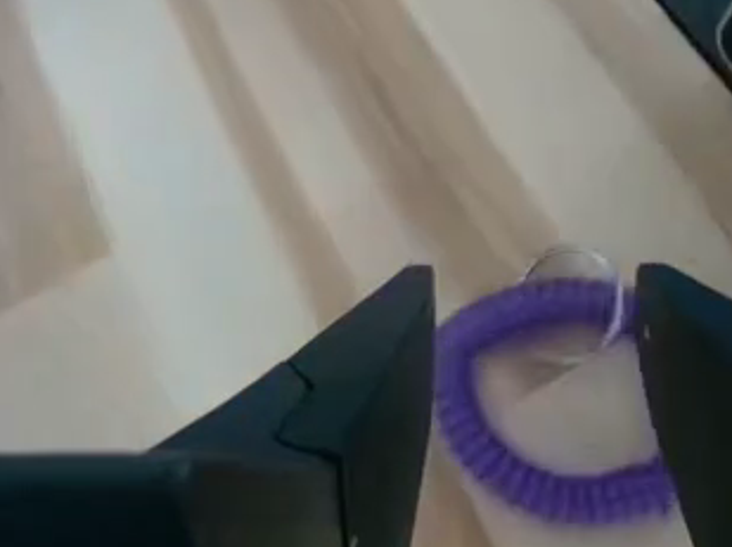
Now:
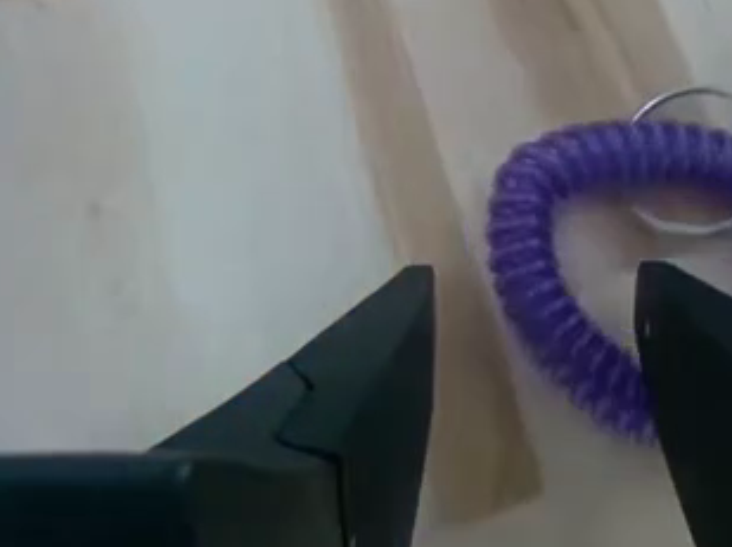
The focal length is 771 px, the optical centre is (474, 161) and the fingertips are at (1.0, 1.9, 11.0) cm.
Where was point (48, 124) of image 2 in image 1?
[91, 380]
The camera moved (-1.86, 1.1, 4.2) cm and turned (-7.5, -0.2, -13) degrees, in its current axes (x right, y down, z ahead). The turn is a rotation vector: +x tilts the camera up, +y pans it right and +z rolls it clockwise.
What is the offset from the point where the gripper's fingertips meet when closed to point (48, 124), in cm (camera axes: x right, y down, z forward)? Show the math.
Same point in image 1: (91, 380)
Lens distortion: small
Corrected for the turn = (91, 380) rotated by (7.5, 0.2, 13) degrees = (75, 186)
Parallax in y = 186 - 124 = 62 px
Pixels from centre = 186 - 161 = 25 px
Depth = (focal length * move down - pixels from centre * move ahead) / parallax = (771 * 1.1 - 25 * 4.2) / 62 = (848.1 - 105) / 62 = 743.1 / 62 = 12.0 cm
Right of the camera = (x - centre x) * depth / focal length = (48 - 474) * 12.0 / 771 = -6.6 cm
Down from the camera = (y - centre y) * depth / focal length = (124 - 161) * 12.0 / 771 = -0.6 cm
Offset = (right, down, depth) - fingertips = (-6.6, -0.6, 12.0) - (1.0, 1.9, 11.0) = (-7.6, -2.5, 1.0) cm
Is that point where the fingertips would close? no
